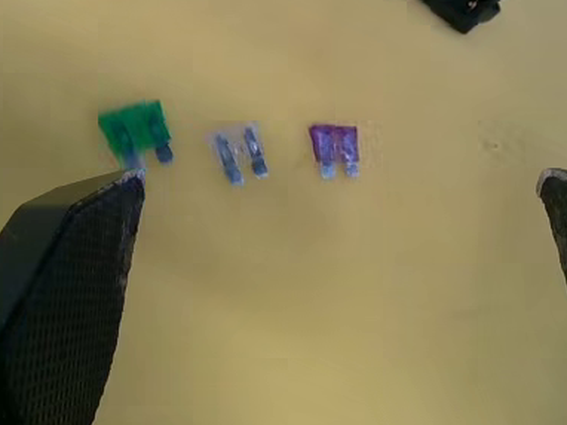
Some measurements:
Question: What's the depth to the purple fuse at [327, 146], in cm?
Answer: 19.9 cm

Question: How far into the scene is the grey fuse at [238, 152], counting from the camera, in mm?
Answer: 185 mm

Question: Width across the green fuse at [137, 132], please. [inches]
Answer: 0.7 in

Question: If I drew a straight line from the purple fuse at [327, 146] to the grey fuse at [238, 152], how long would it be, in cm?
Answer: 3.2 cm

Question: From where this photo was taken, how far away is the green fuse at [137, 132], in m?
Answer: 0.165 m

